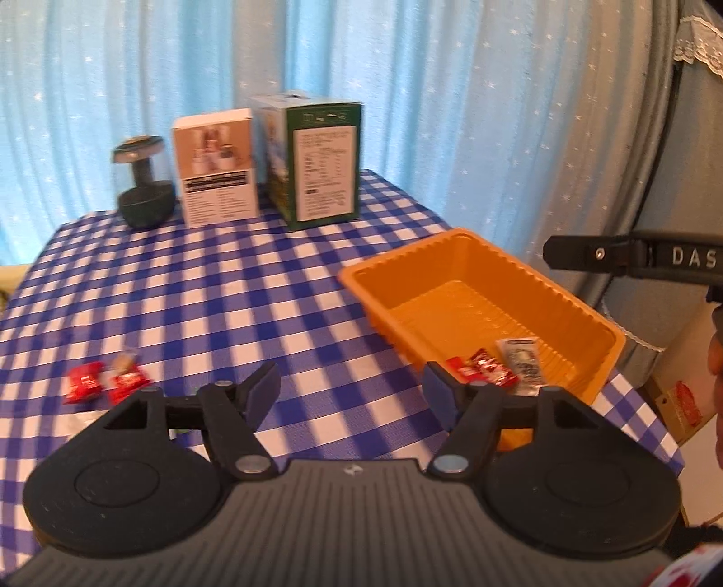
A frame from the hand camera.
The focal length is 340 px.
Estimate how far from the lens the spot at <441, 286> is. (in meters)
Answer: 0.446 meters
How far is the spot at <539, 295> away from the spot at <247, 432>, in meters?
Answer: 0.388 meters
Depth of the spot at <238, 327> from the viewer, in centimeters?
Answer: 37.0 centimeters
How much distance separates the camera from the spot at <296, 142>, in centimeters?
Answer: 45.6 centimeters
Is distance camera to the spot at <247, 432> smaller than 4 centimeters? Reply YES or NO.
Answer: NO
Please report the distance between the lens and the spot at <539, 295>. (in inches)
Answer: 14.4 inches
